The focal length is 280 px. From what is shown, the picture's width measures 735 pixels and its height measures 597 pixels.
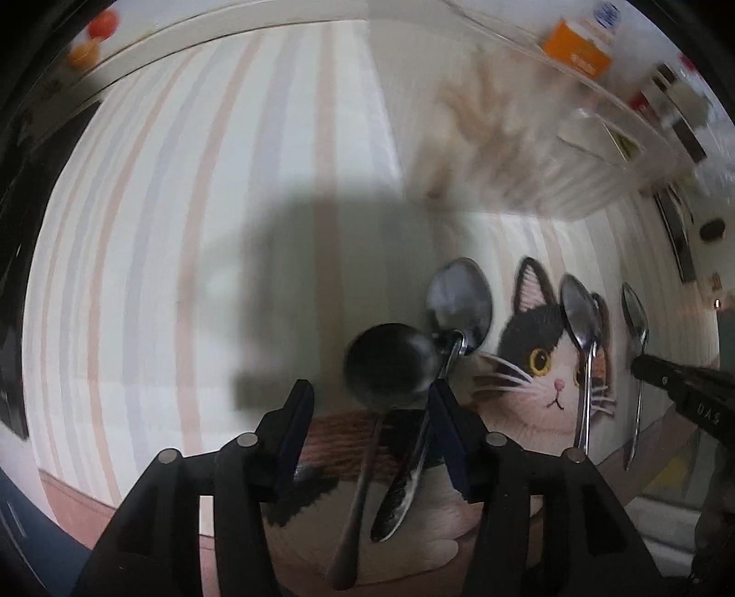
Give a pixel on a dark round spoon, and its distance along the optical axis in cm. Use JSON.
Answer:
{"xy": [390, 363], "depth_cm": 10.5}

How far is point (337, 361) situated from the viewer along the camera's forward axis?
0.108 meters

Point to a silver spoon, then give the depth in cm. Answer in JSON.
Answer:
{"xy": [459, 299], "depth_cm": 11.6}

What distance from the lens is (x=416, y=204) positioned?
0.127 meters

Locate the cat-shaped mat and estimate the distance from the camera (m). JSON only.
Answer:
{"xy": [547, 368], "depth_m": 0.118}

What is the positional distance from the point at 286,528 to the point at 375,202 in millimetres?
153

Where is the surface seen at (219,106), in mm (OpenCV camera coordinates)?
(-99, -135, 131)

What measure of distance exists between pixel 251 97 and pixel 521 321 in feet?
0.692

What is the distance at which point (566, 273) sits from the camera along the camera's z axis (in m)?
0.131

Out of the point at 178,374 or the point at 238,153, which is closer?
the point at 178,374

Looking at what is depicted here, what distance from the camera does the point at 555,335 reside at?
122mm

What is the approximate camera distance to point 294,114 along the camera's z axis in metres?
0.133

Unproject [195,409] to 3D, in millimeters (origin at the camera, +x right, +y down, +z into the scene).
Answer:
(-73, 42, 97)

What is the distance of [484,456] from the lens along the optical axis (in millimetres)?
68

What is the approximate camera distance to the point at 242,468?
0.061 meters

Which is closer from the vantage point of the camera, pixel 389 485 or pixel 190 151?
pixel 389 485

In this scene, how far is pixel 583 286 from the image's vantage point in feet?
0.421

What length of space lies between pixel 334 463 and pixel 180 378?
0.074 metres

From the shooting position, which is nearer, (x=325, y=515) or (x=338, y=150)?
(x=325, y=515)

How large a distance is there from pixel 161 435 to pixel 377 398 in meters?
0.100
